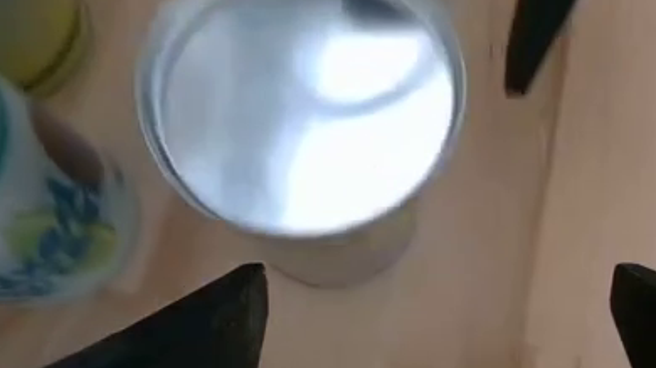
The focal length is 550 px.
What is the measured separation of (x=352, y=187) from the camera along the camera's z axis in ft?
0.354

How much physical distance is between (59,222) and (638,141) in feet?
0.674

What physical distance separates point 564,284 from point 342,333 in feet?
0.273

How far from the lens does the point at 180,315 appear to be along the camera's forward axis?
83mm

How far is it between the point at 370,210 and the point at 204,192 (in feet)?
0.109

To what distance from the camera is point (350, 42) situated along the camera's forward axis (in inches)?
4.48

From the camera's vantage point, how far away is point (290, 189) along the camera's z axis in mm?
109

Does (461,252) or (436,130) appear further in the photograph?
(461,252)

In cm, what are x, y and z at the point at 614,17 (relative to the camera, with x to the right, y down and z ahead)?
(12.3, -7.2, 21.9)

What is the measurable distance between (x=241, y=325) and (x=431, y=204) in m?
0.124

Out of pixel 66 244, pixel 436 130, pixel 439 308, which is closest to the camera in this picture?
pixel 436 130

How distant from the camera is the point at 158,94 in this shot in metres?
0.117

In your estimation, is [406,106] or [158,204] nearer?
[406,106]

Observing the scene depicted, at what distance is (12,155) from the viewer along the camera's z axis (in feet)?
0.464

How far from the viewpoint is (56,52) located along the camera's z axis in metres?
0.219

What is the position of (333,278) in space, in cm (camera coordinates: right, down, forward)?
(0.3, 3.2, 18.6)

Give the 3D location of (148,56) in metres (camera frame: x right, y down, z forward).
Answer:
(-0.037, -0.027, 0.120)

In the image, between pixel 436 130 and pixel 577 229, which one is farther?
pixel 577 229

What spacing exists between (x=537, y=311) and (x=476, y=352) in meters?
0.027

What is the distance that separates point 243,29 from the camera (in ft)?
0.386

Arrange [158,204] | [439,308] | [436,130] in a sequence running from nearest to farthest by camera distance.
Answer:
[436,130]
[439,308]
[158,204]

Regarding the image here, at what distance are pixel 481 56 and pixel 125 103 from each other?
0.473 ft

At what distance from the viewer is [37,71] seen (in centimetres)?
21.7
